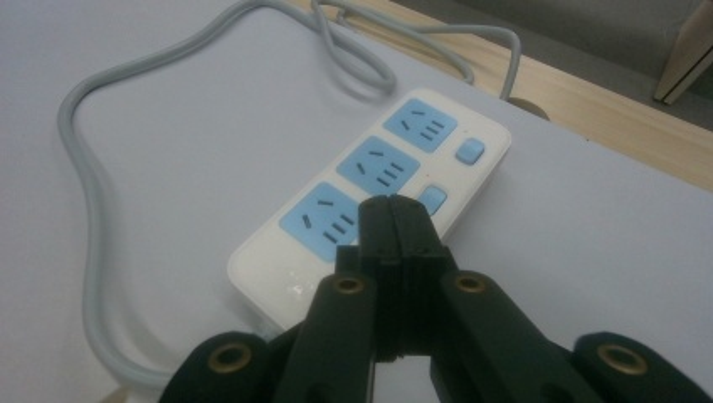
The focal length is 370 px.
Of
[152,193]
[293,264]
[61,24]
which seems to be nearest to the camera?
[293,264]

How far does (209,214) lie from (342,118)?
0.110m

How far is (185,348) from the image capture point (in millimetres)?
170

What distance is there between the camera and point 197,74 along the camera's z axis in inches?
10.90

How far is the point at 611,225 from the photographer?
21.6 centimetres

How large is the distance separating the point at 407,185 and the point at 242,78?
0.166 metres

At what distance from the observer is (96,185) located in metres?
0.218

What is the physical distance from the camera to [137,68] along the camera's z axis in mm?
275

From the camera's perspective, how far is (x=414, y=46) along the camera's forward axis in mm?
335

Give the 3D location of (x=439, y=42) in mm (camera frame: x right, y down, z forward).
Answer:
(75, -142, 326)

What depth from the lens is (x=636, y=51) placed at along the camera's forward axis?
149.4cm

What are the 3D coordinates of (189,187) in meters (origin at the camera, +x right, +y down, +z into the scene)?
(-0.101, -0.008, 0.220)

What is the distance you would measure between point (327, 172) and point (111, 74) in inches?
7.80

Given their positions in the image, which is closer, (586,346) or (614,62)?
(586,346)

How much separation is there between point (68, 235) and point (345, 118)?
0.588 feet

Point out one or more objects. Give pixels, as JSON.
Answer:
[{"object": "strip", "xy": [370, 193]}, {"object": "blue switch", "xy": [431, 198]}]

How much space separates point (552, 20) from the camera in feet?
5.276

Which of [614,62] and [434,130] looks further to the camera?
[614,62]
